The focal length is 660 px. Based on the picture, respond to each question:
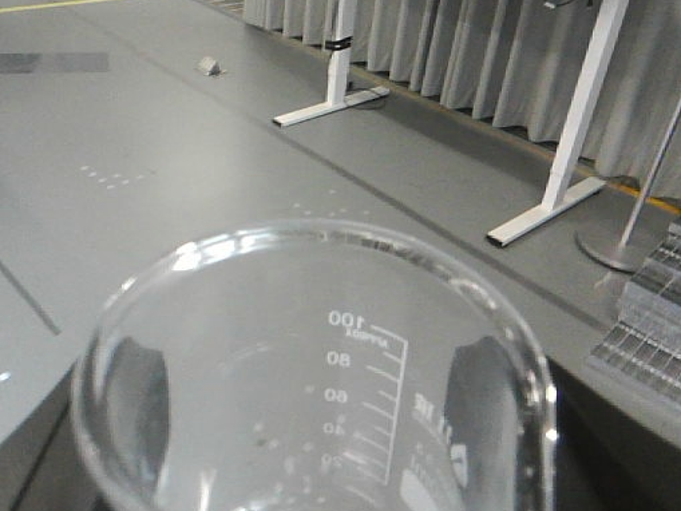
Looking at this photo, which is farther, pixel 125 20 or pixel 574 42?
pixel 125 20

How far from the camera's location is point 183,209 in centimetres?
202.9

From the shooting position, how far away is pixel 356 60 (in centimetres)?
319.2

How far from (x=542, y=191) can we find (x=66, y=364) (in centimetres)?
167.3

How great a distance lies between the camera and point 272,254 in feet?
0.38

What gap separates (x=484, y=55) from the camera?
267.2cm

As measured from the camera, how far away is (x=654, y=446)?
0.293ft

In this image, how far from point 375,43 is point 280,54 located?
0.52 metres

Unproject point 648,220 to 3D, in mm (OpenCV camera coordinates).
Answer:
(1025, -121, 2266)

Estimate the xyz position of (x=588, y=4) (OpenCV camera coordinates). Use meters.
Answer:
(0.813, -0.828, 2.186)

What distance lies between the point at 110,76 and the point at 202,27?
87.5 cm

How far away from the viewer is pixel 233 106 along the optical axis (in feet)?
8.91

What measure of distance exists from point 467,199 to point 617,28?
2.248 feet

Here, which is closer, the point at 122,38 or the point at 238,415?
the point at 238,415

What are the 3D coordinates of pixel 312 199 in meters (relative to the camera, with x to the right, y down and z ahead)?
(-0.091, -0.182, 2.155)

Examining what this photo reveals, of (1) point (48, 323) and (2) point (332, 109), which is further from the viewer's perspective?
(2) point (332, 109)

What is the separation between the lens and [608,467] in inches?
3.42

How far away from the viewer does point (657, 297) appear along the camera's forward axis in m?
1.71

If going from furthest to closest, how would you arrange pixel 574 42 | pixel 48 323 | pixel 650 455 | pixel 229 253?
pixel 574 42 → pixel 48 323 → pixel 229 253 → pixel 650 455

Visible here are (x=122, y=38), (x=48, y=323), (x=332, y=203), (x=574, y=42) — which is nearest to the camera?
(x=48, y=323)

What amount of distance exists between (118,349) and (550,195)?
221.2 cm

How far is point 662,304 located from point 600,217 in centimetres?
61.3

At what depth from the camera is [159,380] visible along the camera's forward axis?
109 mm
